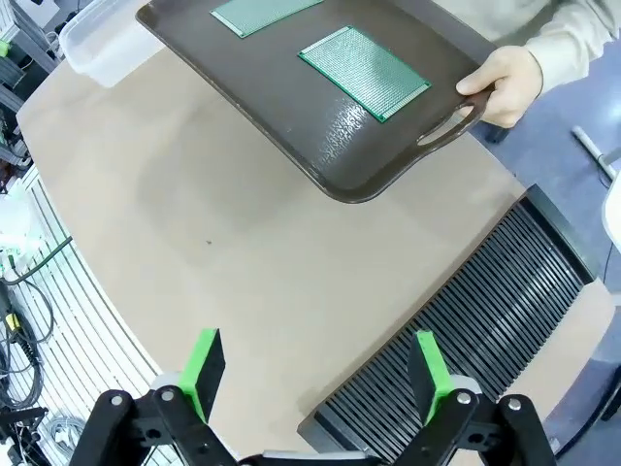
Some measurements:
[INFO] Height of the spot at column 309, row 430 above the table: 4.8 centimeters
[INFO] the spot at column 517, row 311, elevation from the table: 1.6 centimeters
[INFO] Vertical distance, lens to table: 47.5 centimeters
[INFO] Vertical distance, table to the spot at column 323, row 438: 4.8 centimeters
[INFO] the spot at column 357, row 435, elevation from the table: 2.1 centimeters
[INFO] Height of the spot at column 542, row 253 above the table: 1.8 centimeters
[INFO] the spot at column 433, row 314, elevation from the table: 1.5 centimeters
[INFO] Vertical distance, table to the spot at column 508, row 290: 1.6 centimeters
